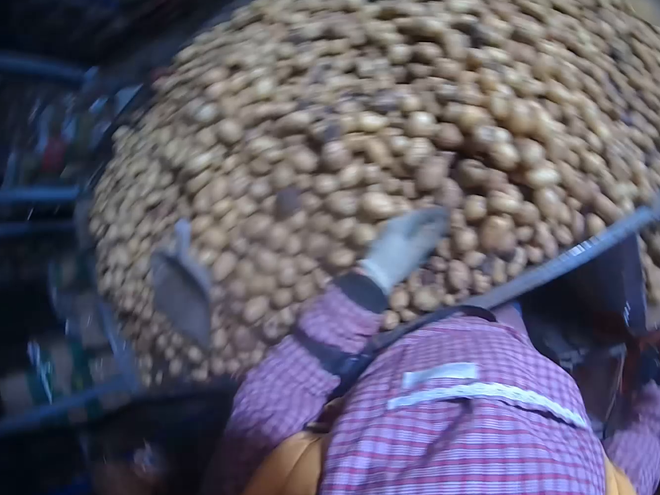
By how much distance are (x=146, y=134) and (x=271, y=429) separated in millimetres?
904

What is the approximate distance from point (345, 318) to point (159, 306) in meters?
0.55

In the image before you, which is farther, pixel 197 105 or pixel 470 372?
pixel 197 105

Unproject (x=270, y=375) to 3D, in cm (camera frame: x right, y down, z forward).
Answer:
(-7.6, 16.5, 36.1)

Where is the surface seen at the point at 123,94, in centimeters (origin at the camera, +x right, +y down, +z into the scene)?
(-162.1, -121.3, 175.2)

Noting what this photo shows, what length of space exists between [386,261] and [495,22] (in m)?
0.52

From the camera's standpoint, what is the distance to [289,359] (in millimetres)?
368

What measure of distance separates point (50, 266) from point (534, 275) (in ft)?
8.03

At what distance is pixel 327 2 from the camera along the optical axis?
0.56m

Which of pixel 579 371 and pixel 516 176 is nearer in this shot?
pixel 516 176

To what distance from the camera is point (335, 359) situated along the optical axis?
40.3 centimetres

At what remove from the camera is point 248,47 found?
1.804 ft

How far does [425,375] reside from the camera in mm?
245

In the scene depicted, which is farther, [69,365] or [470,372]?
[69,365]

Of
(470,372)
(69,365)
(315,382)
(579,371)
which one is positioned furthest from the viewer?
(69,365)

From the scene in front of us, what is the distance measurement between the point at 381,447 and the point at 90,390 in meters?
1.61

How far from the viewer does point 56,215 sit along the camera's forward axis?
1.71 meters

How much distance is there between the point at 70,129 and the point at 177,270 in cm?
216.2

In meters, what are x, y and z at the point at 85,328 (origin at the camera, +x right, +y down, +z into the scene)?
(-1.131, 0.372, 1.027)

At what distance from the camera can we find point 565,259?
0.42 metres

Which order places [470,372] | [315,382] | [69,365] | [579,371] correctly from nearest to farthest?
[470,372], [315,382], [579,371], [69,365]

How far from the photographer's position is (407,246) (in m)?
0.39

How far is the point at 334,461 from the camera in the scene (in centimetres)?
17.5
